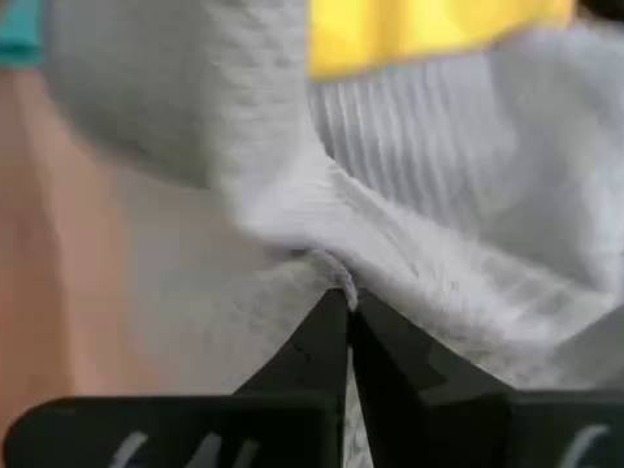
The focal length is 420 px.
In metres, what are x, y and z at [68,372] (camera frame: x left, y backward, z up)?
(0.110, -0.188, -0.062)

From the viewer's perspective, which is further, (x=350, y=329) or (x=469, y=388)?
(x=350, y=329)

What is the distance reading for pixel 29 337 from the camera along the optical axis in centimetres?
19.9

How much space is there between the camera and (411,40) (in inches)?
9.80

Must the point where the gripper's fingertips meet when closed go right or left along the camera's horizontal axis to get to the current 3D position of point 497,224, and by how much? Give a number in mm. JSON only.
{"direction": "right", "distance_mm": 78}

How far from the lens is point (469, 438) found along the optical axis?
4.3 centimetres

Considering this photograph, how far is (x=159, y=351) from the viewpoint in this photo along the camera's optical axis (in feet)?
0.610

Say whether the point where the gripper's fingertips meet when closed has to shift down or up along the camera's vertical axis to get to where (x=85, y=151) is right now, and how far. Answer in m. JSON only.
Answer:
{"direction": "up", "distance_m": 0.068}

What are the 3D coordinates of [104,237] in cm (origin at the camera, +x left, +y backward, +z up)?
(10.8, -21.9, -0.2)

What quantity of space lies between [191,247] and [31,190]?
0.113 m

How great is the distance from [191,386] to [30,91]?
0.237 m

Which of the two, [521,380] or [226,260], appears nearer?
[521,380]

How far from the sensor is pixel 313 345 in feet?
0.240

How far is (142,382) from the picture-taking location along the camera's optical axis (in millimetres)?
181

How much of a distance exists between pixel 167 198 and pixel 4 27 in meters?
0.201

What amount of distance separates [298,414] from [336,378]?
0.092ft

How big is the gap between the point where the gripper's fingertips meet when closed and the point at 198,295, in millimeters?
107

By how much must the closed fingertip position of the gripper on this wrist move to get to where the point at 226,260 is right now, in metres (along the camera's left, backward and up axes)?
(0.051, -0.091, 0.006)

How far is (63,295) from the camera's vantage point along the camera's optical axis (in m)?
0.207

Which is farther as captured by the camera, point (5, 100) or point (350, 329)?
point (5, 100)

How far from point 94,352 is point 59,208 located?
8.9 cm

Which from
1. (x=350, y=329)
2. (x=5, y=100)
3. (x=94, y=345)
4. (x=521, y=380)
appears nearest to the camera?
(x=350, y=329)

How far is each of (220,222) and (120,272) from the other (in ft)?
0.180

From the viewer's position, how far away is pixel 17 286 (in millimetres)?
213

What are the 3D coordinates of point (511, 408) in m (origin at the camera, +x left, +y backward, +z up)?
(-0.017, -0.036, -0.015)

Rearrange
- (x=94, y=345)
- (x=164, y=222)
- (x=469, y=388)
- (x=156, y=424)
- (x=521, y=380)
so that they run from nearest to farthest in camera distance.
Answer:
(x=156, y=424), (x=469, y=388), (x=521, y=380), (x=94, y=345), (x=164, y=222)

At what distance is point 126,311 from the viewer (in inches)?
7.78
